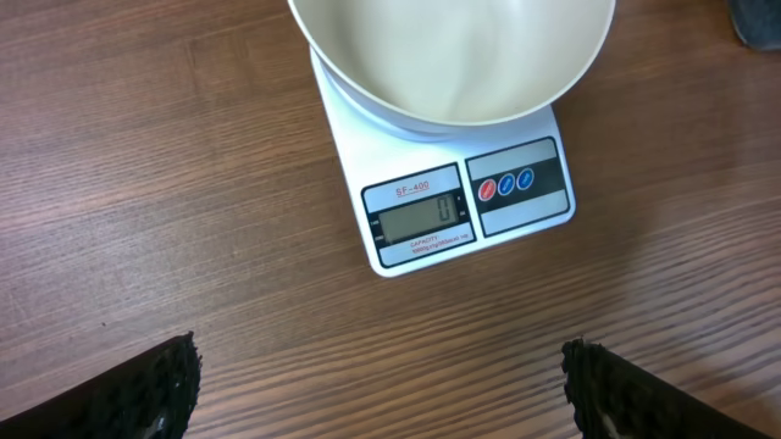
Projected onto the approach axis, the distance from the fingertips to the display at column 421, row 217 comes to 6.5 in.
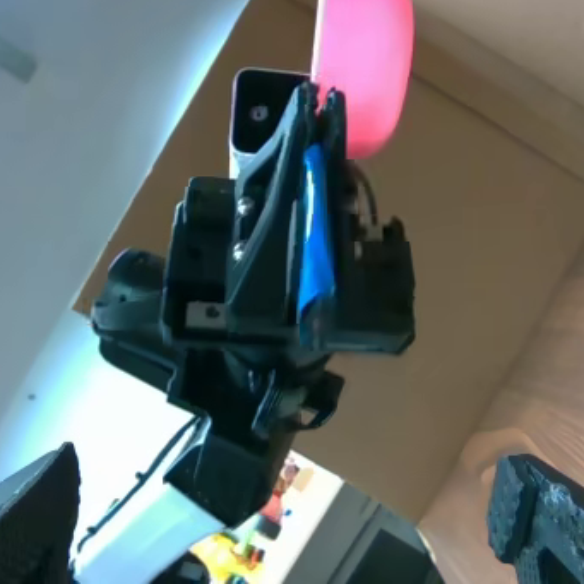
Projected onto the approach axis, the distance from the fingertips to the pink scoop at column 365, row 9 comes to 5.0 in.
